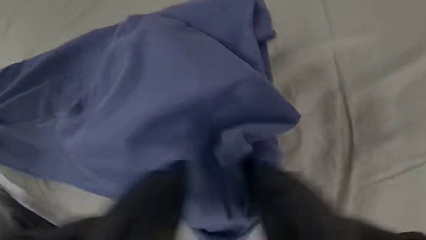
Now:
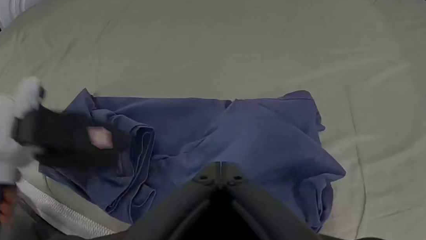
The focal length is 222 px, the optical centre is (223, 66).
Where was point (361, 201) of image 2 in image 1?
[346, 156]
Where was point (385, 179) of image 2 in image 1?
[387, 112]
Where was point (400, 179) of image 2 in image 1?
[411, 111]
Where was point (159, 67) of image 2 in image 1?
[76, 6]
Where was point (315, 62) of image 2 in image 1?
out of view
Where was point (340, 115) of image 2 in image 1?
[305, 10]
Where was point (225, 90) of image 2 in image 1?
[140, 8]
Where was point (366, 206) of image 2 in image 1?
[353, 164]
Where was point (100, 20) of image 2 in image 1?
out of view
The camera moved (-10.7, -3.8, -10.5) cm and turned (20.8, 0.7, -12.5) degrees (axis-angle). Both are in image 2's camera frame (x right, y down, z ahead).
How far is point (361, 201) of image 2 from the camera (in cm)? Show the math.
Same point in image 1: (346, 156)
Lens distortion: too large to triangulate
Estimated depth: about 21.7 cm
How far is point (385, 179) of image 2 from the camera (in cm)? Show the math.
Same point in image 1: (387, 112)
Lens distortion: too large to triangulate
Estimated depth: about 23.2 cm
